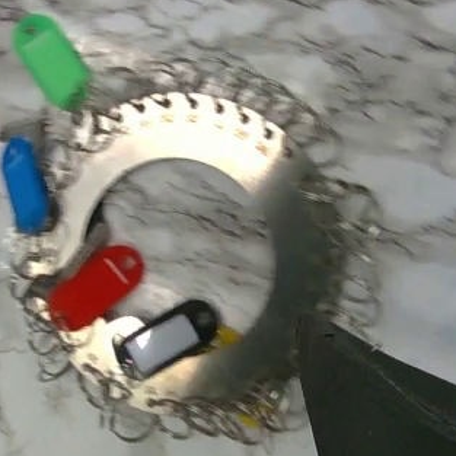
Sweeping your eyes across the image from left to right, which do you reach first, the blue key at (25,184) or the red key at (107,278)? the blue key
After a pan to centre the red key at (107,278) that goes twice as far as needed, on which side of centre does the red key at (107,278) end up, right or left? right
